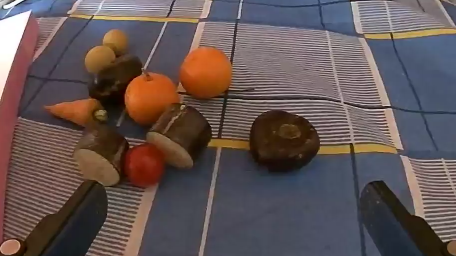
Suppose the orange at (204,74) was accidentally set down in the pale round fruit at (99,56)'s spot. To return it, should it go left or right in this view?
Right
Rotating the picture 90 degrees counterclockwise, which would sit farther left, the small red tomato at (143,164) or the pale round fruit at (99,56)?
The pale round fruit
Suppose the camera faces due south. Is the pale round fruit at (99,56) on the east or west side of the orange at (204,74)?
East
